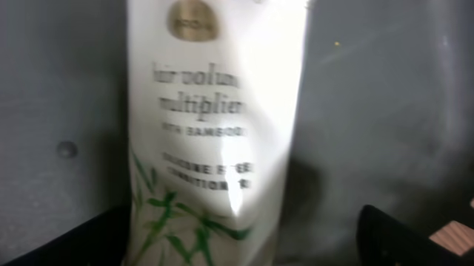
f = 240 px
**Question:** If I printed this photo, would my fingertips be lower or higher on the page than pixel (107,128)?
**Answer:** lower

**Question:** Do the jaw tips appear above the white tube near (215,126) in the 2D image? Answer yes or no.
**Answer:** no

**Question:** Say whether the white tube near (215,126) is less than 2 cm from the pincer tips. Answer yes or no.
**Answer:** no

